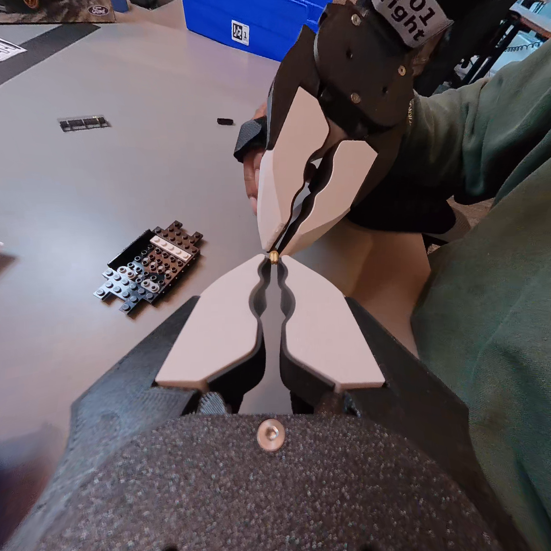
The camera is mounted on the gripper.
From where this photo was taken, how far away is the black studded plate assembly at (152, 265)?
A: 29.7 centimeters B: 20.6 centimeters
=> B
Find the distance between point (476, 349) and the camera.
A: 17.8 centimeters B: 10.3 centimeters C: 52.6 centimeters D: 30.6 centimeters
=> A
Between the green sleeve at (492, 268) and point (473, 514), which is nearer the lens?
A: the green sleeve at (492, 268) B: point (473, 514)
=> B
Depth difference? point (208, 93) vs. point (407, 260).
A: 5.4 centimeters B: 10.3 centimeters
=> B
